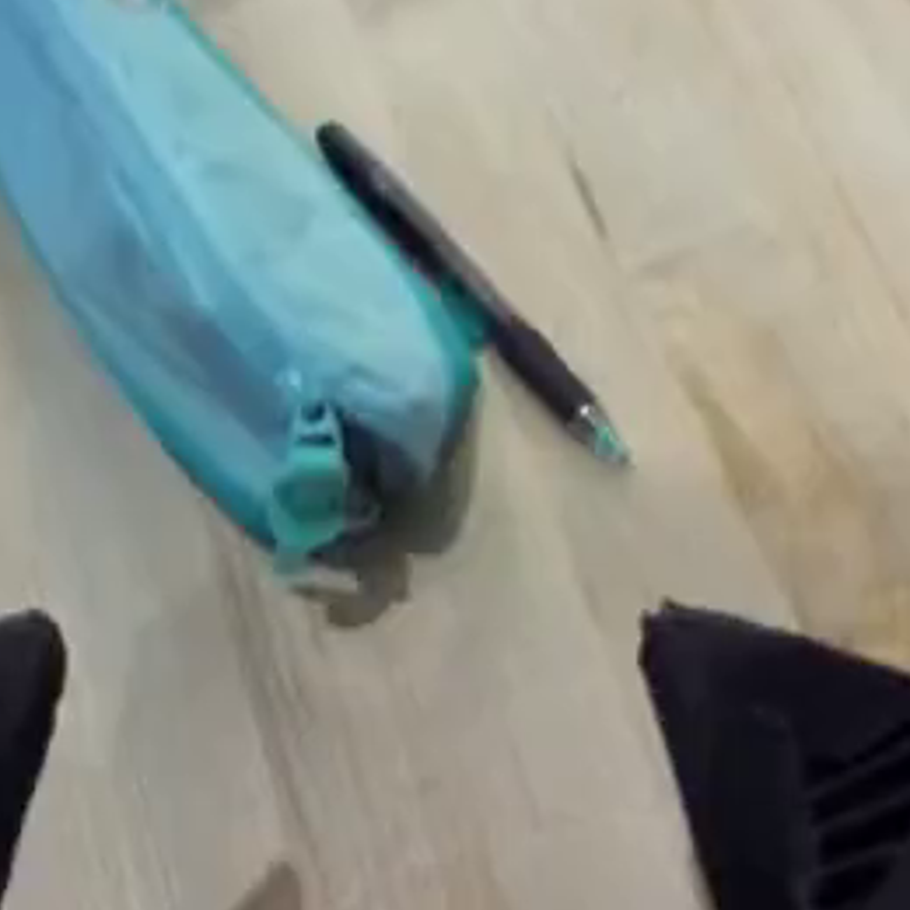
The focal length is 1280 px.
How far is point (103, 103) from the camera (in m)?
0.316
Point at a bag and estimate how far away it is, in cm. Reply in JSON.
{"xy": [285, 351], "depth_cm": 28.6}
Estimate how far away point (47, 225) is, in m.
0.347
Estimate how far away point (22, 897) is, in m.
0.324
